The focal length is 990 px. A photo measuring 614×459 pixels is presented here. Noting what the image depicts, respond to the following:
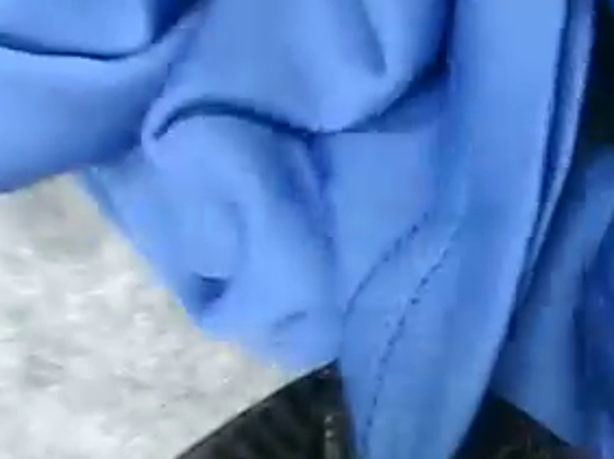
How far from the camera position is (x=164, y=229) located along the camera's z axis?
0.148 metres

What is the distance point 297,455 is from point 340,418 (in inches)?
0.42

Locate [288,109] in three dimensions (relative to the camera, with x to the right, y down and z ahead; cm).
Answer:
(-0.3, -1.6, 13.5)

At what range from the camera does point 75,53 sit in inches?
5.64

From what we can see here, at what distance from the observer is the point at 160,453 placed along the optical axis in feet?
0.573

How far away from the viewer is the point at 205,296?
0.488 feet

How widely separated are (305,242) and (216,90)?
2.4 centimetres

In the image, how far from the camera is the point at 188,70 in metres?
0.139

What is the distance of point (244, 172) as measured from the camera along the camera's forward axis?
0.136 meters

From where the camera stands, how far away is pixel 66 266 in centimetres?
16.7

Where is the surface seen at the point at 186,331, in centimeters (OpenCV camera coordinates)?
(-2.0, 1.7, 16.8)

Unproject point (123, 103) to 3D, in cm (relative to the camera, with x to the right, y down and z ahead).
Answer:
(-2.5, -1.8, 14.1)

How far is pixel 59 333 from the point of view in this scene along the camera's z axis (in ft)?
0.559

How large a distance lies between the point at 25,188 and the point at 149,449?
0.159 ft

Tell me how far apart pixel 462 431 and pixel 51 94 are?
0.238ft

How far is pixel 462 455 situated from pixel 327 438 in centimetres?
1.6

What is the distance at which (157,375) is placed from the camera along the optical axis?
17.0 centimetres
